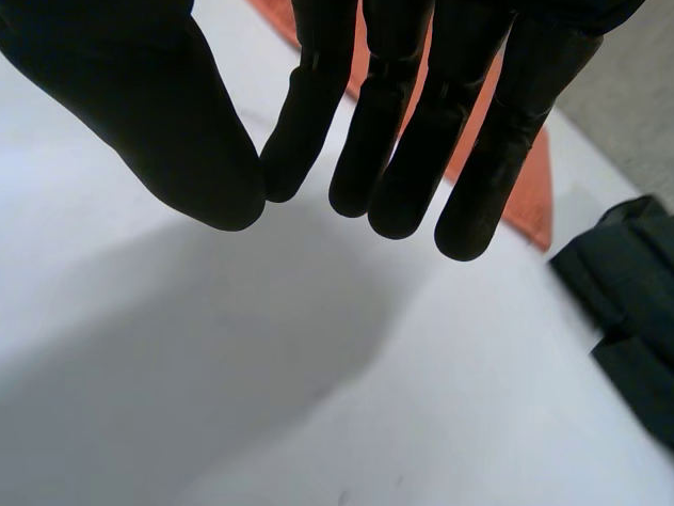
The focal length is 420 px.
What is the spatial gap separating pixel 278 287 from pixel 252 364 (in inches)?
1.37

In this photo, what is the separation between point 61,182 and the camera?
0.481ft

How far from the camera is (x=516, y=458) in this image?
7.23 inches

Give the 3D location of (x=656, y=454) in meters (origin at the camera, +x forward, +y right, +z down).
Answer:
(0.236, 0.180, 0.113)

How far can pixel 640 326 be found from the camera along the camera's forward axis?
24.2cm

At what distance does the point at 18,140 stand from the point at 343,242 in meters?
0.134

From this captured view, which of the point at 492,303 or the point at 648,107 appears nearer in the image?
the point at 492,303

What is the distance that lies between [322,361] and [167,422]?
0.059m

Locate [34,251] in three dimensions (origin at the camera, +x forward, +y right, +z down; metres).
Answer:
(0.130, -0.095, 0.000)

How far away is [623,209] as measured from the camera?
15.09 inches

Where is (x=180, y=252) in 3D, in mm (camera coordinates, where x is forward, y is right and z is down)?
(156, -58, 0)

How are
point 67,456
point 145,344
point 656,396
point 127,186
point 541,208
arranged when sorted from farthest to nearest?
1. point 541,208
2. point 656,396
3. point 127,186
4. point 145,344
5. point 67,456

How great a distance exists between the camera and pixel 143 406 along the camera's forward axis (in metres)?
0.122

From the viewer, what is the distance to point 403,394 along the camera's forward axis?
0.565 feet

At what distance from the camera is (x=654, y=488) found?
21.9 cm

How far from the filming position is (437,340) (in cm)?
20.0

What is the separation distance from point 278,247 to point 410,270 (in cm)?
7.3

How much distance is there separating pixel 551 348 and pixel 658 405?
6.2 cm

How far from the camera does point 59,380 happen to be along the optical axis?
11.5 cm

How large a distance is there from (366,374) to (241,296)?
58mm

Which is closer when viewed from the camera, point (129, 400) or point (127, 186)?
point (129, 400)

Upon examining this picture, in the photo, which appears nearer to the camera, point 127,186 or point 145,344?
point 145,344

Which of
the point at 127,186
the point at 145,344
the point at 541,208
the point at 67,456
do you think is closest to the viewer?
the point at 67,456
